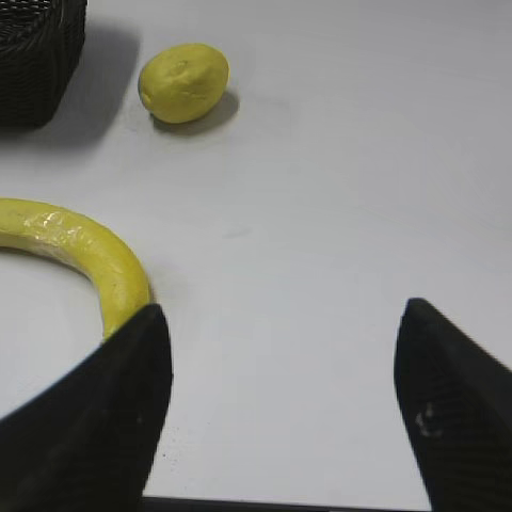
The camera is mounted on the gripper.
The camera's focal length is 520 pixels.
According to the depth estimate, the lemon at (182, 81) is 18.5 inches from the camera.
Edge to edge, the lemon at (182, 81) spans 3.5 inches.
